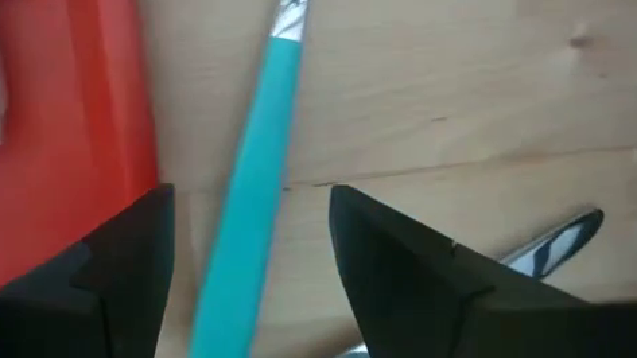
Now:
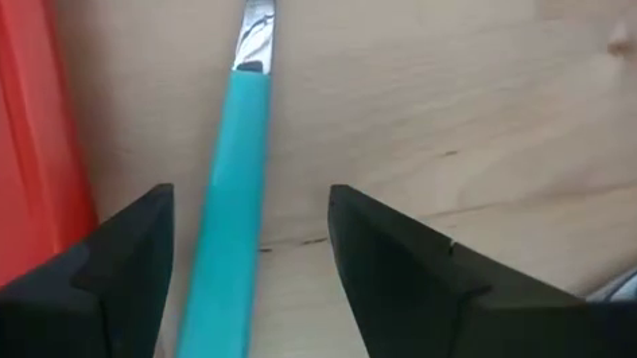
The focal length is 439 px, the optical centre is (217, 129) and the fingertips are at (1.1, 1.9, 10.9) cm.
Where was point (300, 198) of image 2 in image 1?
[318, 147]
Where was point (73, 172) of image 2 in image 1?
[143, 120]
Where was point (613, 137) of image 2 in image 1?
[568, 114]
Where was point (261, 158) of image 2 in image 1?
[287, 121]
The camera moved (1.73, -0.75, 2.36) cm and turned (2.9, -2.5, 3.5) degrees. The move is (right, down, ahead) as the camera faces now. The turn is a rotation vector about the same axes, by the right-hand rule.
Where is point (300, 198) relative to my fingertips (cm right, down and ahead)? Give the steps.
In image 1: (318, 147)
Lens distortion: small
With the camera's turn undone = (318, 147) rotated by (-2.9, 2.5, -3.5) degrees = (340, 163)
Shift in x = 340 - 300 = 40 px
Pixels from centre = 340 - 217 = 123 px
Depth = (focal length · move right - pixels from centre · move ahead) / shift = (439 · 1.73 - 123 · 2.36) / 40 = (759.47 - 290.28) / 40 = 469.19 / 40 = 11.7 cm
Right of the camera = (x - centre x) · depth / focal length = (300 - 217) · 11.7 / 439 = 2.2 cm
Down from the camera = (y - centre y) · depth / focal length = (198 - 129) · 11.7 / 439 = 1.8 cm
Offset = (right, down, depth) - fingertips = (2.2, 1.8, 11.7) - (1.1, 1.9, 10.9) = (1.1, -0.1, 0.8) cm
Is that point where the fingertips would close? maybe
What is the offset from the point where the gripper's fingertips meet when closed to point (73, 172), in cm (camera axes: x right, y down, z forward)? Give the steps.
In image 1: (143, 120)
Lens distortion: small
With the camera's turn undone = (143, 120) rotated by (-2.9, 2.5, -3.5) degrees = (163, 146)
Shift in x = 163 - 73 = 90 px
Pixels from centre = 163 - 217 = -54 px
Depth = (focal length · move right - pixels from centre · move ahead) / shift = (439 · 1.73 - (-54) · 2.36) / 90 = (759.47 - (-127.44)) / 90 = 886.91 / 90 = 9.9 cm
Right of the camera = (x - centre x) · depth / focal length = (73 - 217) · 9.9 / 439 = -3.2 cm
Down from the camera = (y - centre y) · depth / focal length = (172 - 129) · 9.9 / 439 = 1.0 cm
Offset = (right, down, depth) - fingertips = (-3.2, 1.0, 9.9) - (1.1, 1.9, 10.9) = (-4.3, -0.9, -1.0) cm
Is that point where the fingertips would close? maybe
